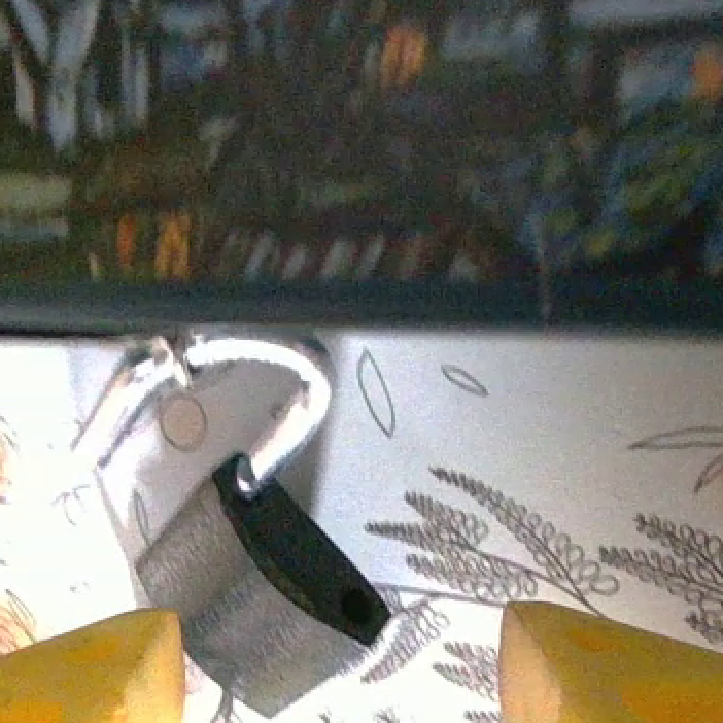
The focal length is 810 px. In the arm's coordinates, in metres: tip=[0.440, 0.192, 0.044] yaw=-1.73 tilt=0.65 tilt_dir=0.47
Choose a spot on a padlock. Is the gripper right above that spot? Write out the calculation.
Padlock: at (272, 602)
Going straight down, the gripper lands at: (416, 590)
Error right in the picture ≈ -0.015 m
Error up in the picture ≈ 0.001 m
Picture right, in the arm's axes = (cos(yaw), sin(yaw)) = (cos(-1.73), sin(-1.73)) = (-0.159, -0.987)
Picture up, in the arm's axes = (-sin(yaw), cos(yaw)) = (0.987, -0.159)
Move = error right × picture right + error up × picture up = -0.015 × (-0.159, -0.987) + 0.001 × (0.987, -0.159) = (0.003, 0.015) m
New position = tip + move = (0.440, 0.192) + (0.003, 0.015) = (0.443, 0.207) m
Distance to move = √(0.003² + 0.015²) = 0.015 m
Lined up (within 0.02 m)? 0.015 < 0.02, so yes
